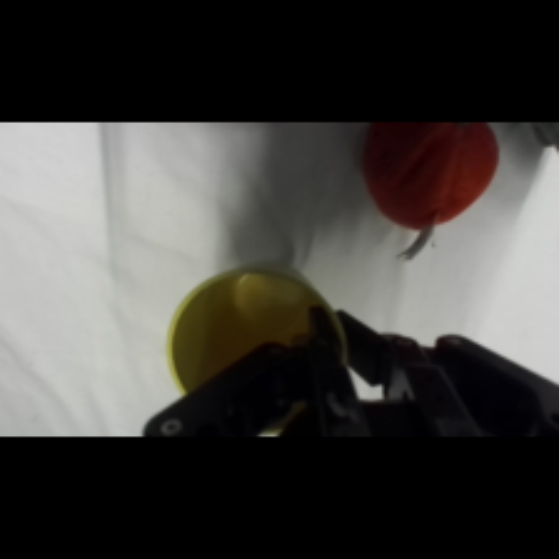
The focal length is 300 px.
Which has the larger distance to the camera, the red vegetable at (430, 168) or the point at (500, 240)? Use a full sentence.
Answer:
Between the point at (500, 240) and the red vegetable at (430, 168), the one that lies farther from the camera is the point at (500, 240).
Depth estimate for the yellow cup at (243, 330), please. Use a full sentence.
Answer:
The yellow cup at (243, 330) has a depth from the camera of 7.8 in.
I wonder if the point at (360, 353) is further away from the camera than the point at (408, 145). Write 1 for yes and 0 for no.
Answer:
0
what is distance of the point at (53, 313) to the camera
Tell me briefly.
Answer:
The point at (53, 313) is at a depth of 10.5 in.
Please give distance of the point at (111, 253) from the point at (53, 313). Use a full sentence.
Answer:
From the point at (111, 253) to the point at (53, 313) it is 3.2 in.
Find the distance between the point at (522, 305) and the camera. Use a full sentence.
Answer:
The range from the camera to the point at (522, 305) is 10.8 in.
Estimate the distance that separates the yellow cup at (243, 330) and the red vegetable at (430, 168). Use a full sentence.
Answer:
The distance from the yellow cup at (243, 330) to the red vegetable at (430, 168) is 5.9 in.
